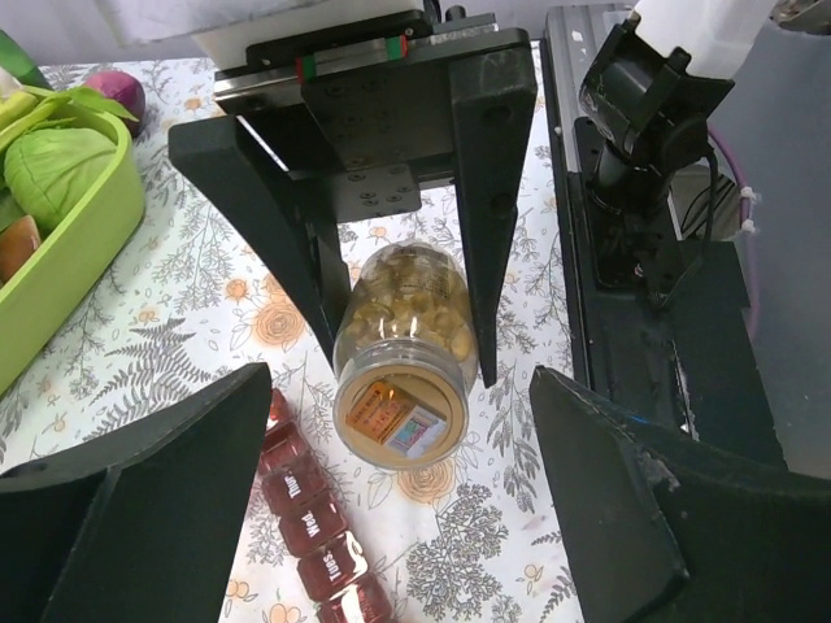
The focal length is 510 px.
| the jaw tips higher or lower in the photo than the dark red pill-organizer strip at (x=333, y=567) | higher |
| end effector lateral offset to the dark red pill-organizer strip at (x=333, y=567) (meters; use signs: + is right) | -0.04 |
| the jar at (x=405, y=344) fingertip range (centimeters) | 1 |
